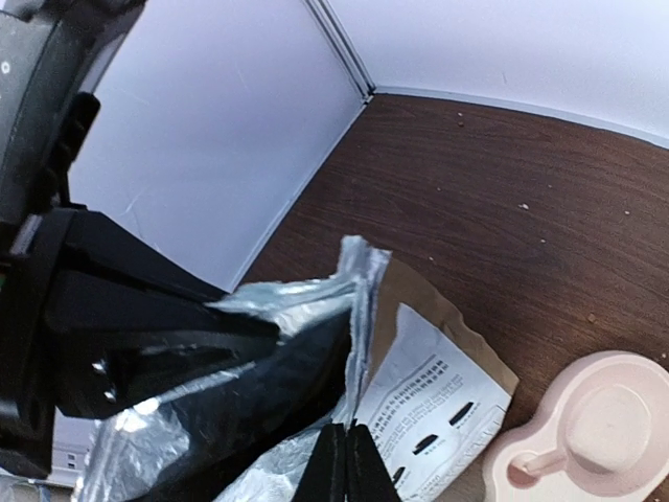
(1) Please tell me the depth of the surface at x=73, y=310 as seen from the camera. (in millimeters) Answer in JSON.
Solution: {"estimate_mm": 73}
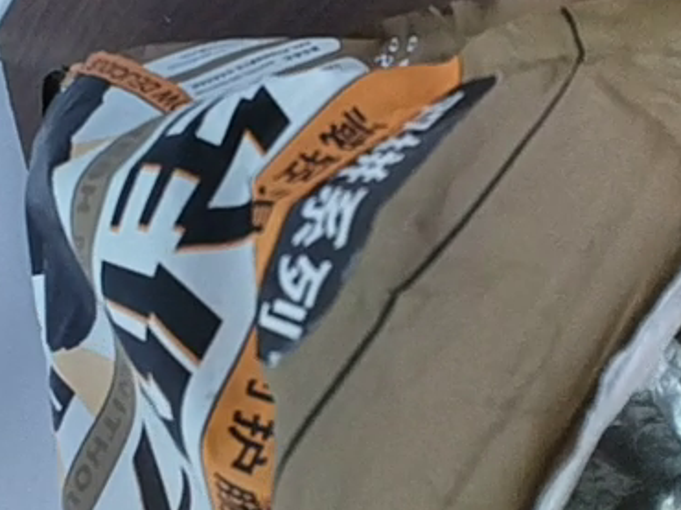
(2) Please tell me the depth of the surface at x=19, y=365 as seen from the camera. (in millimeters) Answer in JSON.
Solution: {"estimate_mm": 497}
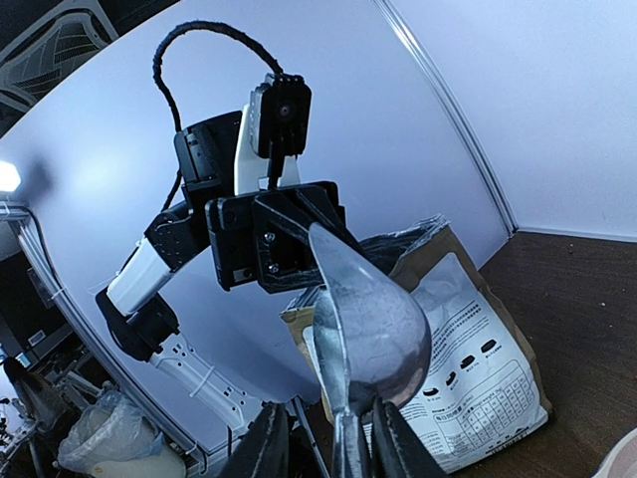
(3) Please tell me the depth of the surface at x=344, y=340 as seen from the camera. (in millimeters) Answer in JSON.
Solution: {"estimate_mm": 102}
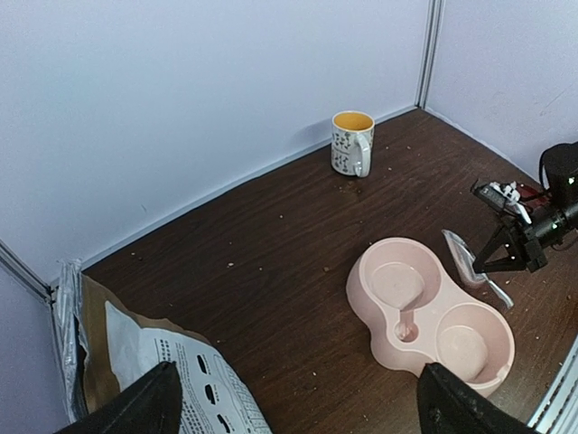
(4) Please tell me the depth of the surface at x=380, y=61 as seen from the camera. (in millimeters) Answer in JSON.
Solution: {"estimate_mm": 705}
